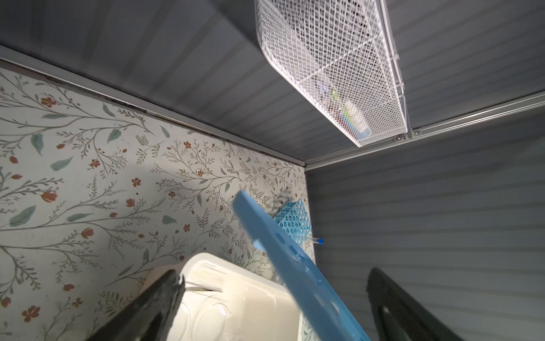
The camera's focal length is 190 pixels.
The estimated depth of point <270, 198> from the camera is 71 cm.
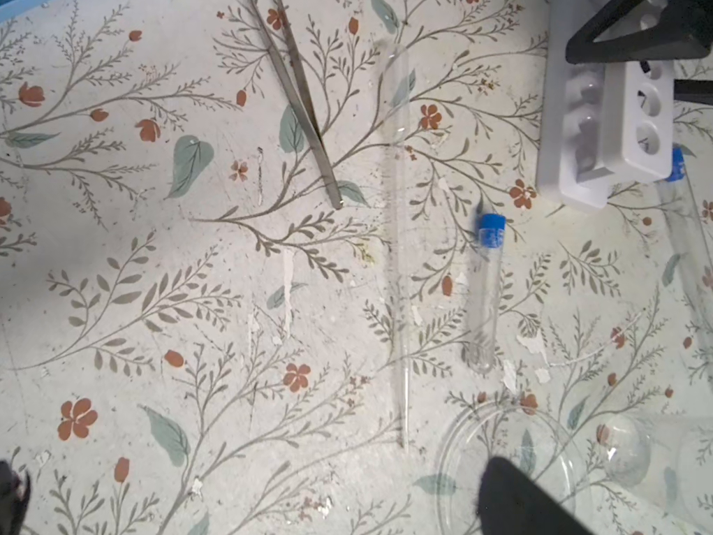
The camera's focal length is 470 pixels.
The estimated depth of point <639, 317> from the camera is 36 cm.
